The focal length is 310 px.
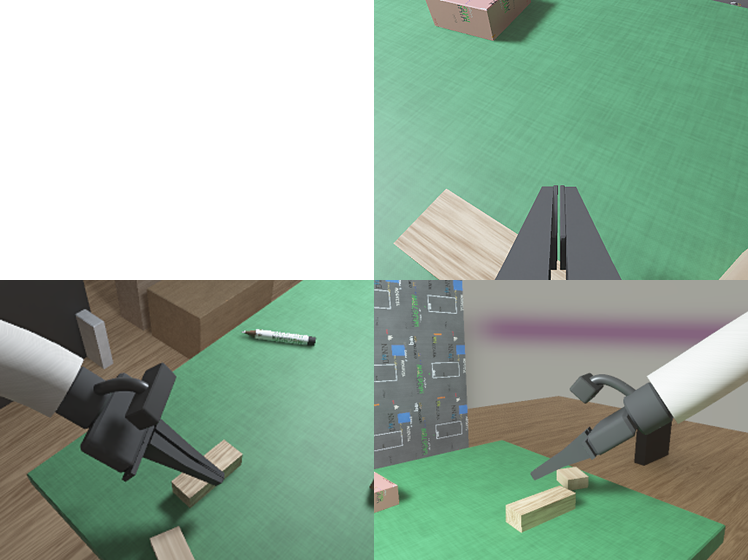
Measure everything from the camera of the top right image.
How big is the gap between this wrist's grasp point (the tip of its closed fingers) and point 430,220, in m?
0.067

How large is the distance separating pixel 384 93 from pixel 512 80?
0.102m

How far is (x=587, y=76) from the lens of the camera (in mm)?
257

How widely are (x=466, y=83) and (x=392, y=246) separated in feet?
0.441

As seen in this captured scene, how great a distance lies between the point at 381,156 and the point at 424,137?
3.0 cm

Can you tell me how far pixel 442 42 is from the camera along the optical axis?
29.2 cm

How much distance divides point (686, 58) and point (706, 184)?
12.5cm

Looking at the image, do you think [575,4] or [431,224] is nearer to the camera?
[431,224]

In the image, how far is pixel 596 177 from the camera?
19.7 centimetres

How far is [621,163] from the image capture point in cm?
20.3

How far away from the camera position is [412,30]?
1.000ft

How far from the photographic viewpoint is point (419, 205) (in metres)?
0.188

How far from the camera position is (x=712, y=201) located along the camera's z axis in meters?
0.185

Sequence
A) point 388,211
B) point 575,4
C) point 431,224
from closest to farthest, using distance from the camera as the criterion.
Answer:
point 431,224
point 388,211
point 575,4

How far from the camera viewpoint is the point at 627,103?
23.6 centimetres

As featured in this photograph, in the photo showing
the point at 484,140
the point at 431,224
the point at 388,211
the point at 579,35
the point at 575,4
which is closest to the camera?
the point at 431,224

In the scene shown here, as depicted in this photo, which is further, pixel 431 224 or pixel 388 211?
pixel 388 211

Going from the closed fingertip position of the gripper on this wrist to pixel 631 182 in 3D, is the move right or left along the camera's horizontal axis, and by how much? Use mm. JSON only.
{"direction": "right", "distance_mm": 45}

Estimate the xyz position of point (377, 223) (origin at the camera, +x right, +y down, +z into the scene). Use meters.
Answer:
(-0.106, 0.048, 0.181)

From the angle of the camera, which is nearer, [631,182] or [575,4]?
[631,182]

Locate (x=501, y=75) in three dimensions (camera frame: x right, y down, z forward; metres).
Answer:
(-0.049, -0.054, 0.260)

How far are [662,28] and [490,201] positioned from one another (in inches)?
8.93

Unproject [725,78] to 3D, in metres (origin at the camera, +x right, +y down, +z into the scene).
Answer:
(0.132, -0.049, 0.252)

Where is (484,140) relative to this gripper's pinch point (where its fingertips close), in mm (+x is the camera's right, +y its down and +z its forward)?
(-52, -25, 80)

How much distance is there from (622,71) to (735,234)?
5.80 inches

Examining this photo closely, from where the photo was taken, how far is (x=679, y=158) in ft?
0.672
